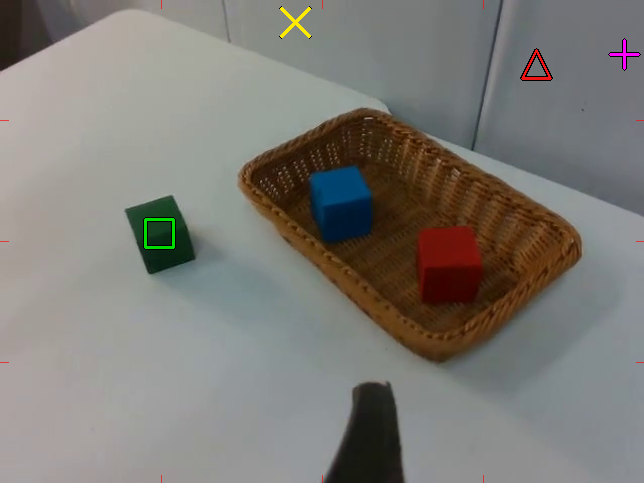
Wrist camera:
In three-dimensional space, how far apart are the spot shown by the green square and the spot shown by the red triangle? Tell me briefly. Roughly 422 mm.
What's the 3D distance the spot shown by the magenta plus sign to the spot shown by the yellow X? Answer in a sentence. They're about 407 mm apart.
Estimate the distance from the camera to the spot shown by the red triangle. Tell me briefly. 652 mm, roughly.
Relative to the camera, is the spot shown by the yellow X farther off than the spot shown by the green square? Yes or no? yes
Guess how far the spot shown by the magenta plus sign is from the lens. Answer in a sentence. The camera is 594 mm from the spot shown by the magenta plus sign.
